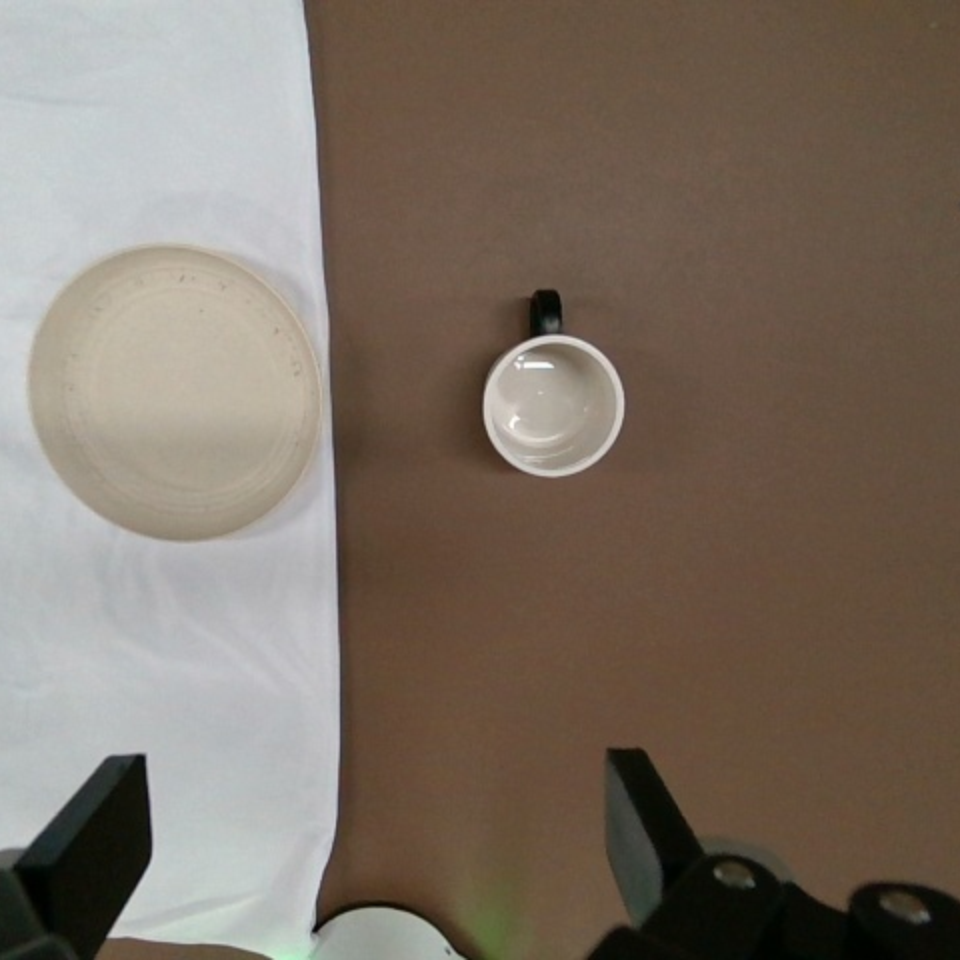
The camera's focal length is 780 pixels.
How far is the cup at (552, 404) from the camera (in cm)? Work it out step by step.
True size ≈ 10.2 cm
Edges: (518, 466), (587, 344)
Size in the image = √((587 - 518)² + (466 - 344)²) = 140 px
Distance = focal length · true size / size in the image = 780 · 10.2 / 140 = 56.8 cm
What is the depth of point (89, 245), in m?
0.589
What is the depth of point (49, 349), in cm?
59.5
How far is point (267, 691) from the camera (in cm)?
66.0
